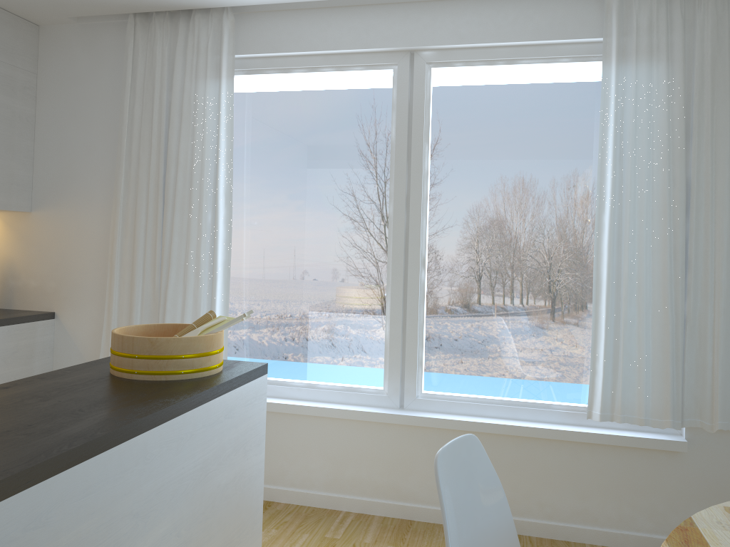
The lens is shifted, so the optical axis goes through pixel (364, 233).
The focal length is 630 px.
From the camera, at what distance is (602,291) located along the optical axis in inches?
119

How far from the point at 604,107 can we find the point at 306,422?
7.31 feet

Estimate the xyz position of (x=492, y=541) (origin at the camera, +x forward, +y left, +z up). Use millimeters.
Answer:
(1686, -340, -824)

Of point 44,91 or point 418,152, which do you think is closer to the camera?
point 418,152

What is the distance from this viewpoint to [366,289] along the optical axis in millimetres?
3444

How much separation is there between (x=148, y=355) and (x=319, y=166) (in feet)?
5.74

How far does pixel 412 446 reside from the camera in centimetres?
327

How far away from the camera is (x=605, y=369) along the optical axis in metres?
2.96

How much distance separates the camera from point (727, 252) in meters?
2.86

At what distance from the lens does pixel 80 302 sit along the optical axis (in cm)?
376

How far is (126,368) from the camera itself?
6.68ft

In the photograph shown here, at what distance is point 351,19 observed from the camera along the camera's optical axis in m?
3.41

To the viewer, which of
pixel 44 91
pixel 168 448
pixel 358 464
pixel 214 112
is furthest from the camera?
pixel 44 91

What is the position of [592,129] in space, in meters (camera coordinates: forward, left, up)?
(3.19, -1.15, 0.52)

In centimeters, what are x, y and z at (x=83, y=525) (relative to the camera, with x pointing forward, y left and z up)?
(138, 62, -64)

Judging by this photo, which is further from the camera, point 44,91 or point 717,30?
point 44,91

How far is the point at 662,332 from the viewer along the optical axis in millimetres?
2891

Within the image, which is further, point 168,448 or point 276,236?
point 276,236

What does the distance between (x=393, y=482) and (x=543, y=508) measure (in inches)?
29.6

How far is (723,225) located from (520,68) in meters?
1.23

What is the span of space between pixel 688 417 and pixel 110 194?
3281mm

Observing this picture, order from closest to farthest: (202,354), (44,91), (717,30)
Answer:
(202,354) → (717,30) → (44,91)

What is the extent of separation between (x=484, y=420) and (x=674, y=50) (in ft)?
6.58
